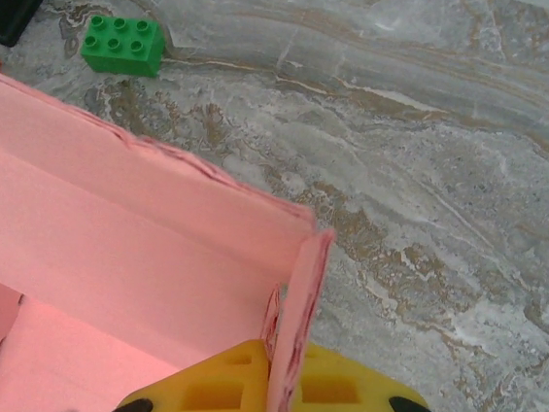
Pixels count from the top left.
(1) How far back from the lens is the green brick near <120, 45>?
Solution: 252 mm.
